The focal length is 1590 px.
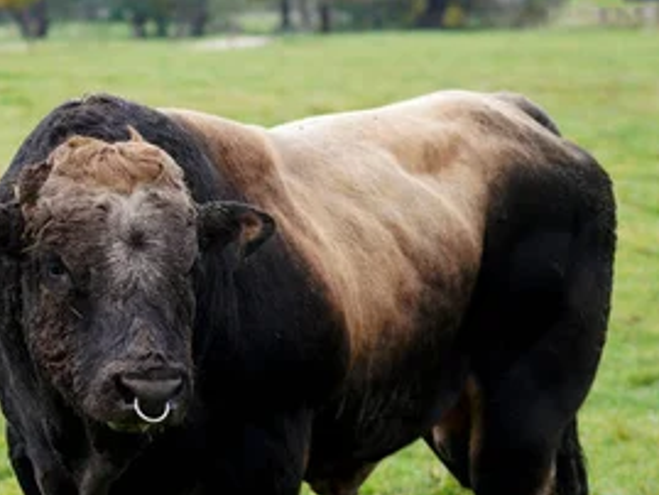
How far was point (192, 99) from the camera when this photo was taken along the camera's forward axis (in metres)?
29.3

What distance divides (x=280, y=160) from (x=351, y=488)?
140 centimetres

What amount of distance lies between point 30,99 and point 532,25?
53.6m

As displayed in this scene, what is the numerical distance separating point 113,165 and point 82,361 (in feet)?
2.09

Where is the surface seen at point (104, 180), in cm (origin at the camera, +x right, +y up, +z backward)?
(-68, 21, -478)

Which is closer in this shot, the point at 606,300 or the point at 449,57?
the point at 606,300

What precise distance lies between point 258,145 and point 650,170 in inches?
747

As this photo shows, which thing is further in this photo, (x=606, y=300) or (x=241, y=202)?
(x=606, y=300)

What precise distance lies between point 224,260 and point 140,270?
52 centimetres

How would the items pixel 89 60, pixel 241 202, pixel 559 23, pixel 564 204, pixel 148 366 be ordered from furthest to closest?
pixel 559 23 → pixel 89 60 → pixel 564 204 → pixel 241 202 → pixel 148 366

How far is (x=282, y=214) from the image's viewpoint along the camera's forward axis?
18.4 ft

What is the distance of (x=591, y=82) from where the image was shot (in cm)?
3525

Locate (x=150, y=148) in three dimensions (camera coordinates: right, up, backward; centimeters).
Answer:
(-56, 31, -498)

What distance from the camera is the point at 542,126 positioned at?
287 inches

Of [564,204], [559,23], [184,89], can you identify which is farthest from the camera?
[559,23]

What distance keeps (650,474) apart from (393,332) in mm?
5179

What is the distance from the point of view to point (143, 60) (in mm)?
42109

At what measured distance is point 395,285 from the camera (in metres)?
5.92

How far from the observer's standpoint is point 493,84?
114 ft

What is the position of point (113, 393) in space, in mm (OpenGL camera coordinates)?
(-608, -411, -4441)

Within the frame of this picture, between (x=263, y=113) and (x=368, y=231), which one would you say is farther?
(x=263, y=113)

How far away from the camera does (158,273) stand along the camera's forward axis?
4.65 meters

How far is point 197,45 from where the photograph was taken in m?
56.7
